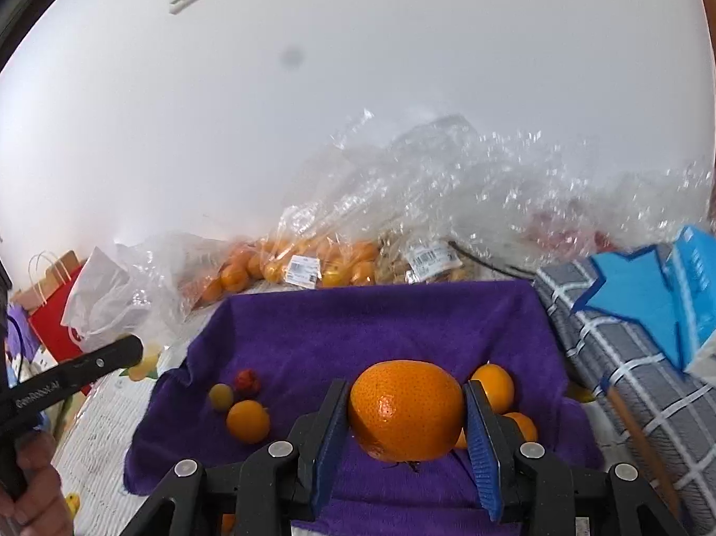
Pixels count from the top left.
the tangerine at pixel column 404, row 407 camera range:
0.099 m
depth at the green fruit at pixel column 220, row 395:
0.241 m
the tangerine at pixel column 404, row 407 aperture needed:
0.039 m
